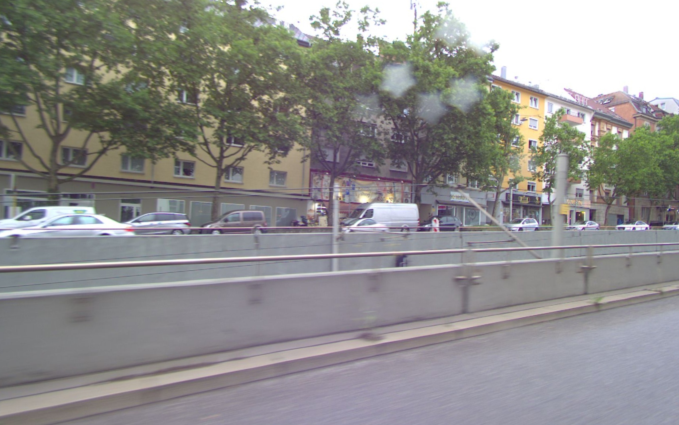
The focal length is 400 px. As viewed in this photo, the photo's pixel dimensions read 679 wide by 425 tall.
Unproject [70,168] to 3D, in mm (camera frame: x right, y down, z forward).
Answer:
(-19346, -3017, 28328)

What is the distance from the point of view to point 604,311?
6562 millimetres

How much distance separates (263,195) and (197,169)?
596 cm

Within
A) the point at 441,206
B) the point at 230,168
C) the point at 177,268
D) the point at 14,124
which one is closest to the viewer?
the point at 177,268

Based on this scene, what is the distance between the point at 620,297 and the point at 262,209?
3065 centimetres

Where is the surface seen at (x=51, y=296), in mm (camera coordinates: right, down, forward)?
(-7761, 2179, 10580)

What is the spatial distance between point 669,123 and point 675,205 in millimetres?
21981

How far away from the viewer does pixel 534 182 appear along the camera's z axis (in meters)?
54.1

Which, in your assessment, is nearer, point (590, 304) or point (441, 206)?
point (590, 304)

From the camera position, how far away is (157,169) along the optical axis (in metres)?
31.1

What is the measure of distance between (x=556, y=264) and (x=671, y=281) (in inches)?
161

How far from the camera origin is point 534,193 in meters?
53.9

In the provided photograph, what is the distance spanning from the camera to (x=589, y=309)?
21.8 feet

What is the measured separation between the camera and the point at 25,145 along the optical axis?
2711 centimetres

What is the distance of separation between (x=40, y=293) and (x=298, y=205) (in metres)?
26.9

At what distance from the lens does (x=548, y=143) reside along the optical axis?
149ft

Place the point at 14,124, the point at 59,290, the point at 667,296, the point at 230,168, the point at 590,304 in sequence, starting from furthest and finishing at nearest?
the point at 230,168 > the point at 14,124 > the point at 59,290 > the point at 667,296 > the point at 590,304

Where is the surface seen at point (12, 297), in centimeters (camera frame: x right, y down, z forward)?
(-847, 212, 1015)

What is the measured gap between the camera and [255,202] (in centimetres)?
3503

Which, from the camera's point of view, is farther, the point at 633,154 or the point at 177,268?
the point at 633,154

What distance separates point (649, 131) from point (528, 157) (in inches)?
1079

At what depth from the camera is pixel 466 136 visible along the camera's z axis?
116ft

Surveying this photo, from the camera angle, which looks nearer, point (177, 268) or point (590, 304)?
point (590, 304)
